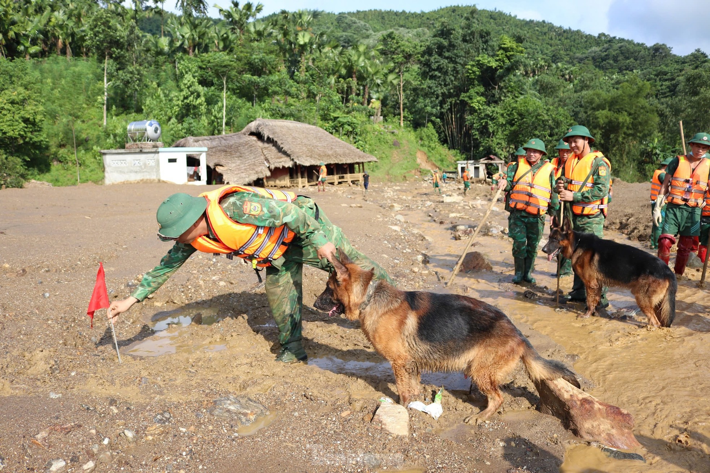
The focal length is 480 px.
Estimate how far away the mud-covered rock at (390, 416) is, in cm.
388.9
